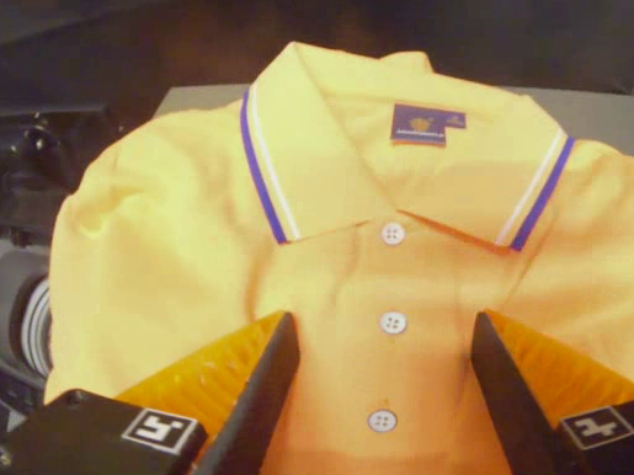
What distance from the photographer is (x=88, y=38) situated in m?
0.49

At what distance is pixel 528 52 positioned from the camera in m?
0.50

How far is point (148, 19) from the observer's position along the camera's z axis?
47.3cm

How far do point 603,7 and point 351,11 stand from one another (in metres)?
0.40

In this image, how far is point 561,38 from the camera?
0.46 meters

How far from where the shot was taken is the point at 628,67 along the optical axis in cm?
46.7

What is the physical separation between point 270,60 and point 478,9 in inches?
13.15

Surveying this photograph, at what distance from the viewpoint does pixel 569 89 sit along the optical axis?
1.792 ft

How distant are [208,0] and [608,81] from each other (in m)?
0.69

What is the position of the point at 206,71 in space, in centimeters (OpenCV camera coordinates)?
(-19.4, -29.9, 58.2)

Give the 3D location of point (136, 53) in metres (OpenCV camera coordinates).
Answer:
(-0.314, -0.321, 0.535)

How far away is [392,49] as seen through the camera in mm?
532

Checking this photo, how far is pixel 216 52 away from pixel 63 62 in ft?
1.01

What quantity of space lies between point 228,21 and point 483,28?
0.39 metres

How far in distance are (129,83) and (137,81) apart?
16 millimetres

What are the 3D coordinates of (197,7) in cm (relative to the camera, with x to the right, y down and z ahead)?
(-19.1, -36.1, 46.1)

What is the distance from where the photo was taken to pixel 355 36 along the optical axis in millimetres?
513

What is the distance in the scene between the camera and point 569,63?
499 mm
